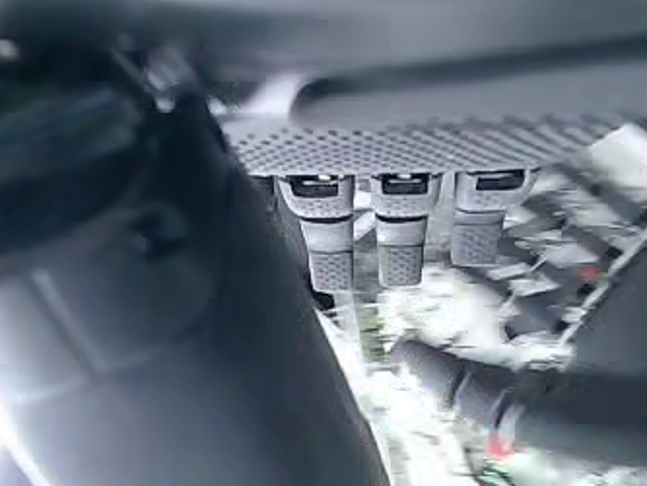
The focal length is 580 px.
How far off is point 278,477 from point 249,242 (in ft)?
0.092

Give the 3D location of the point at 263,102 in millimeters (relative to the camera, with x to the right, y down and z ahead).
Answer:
(-6, -14, 65)

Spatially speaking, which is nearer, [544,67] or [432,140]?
[544,67]

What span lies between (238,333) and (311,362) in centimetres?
1.3

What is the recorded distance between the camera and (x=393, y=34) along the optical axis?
0.055 m

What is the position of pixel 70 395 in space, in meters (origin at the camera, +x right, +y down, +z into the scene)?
(-0.027, 0.016, 0.060)

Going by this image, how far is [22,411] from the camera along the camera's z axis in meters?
0.059

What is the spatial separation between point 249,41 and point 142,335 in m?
0.030

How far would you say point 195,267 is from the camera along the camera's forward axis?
0.200ft

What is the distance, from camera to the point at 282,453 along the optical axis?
6.7 centimetres

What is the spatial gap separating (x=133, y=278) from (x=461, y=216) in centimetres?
12.5

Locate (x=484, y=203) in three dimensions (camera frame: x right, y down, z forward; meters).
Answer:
(0.042, -0.010, 0.158)

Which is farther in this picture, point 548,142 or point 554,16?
point 548,142

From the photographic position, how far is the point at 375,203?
0.553ft

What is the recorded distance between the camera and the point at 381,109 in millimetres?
65

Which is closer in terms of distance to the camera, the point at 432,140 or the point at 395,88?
the point at 395,88

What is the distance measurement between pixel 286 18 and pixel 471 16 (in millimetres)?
15

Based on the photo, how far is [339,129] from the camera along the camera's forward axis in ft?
0.230

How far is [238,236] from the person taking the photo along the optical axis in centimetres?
6.5

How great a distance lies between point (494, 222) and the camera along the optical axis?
168 millimetres

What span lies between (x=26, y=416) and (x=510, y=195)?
11.6 centimetres
